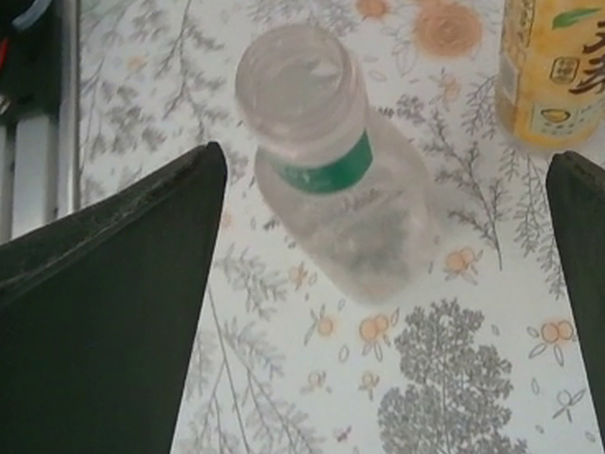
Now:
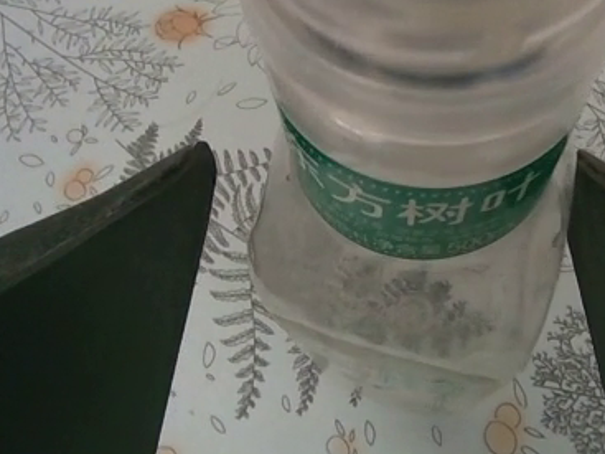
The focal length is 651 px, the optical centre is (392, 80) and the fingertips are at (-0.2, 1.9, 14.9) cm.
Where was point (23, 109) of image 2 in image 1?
[268, 8]
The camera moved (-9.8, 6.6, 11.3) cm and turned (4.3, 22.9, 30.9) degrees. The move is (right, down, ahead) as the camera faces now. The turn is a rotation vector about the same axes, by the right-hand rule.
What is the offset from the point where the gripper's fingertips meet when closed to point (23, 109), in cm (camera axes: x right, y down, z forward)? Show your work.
Same point in image 1: (268, 8)
Lens distortion: small
Corrected for the turn = (268, 8) rotated by (-4.3, -22.9, -30.9) degrees = (-38, 212)
Disparity in y = 212 - 109 = 103 px
Pixels from centre = 212 - 80 = 132 px
Depth = (focal length * move down - pixels from centre * move ahead) / disparity = (651 * 6.6 - 132 * 11.3) / 103 = (4296.6 - 1491.6) / 103 = 2805 / 103 = 27.2 cm
Right of the camera ≈ -15.5 cm
Down from the camera ≈ 1.3 cm
From the fingertips = (right, down, depth) - fingertips = (-15.5, 1.3, 27.2) - (-0.2, 1.9, 14.9) = (-15.3, -0.6, 12.3) cm
Between the fingers? no
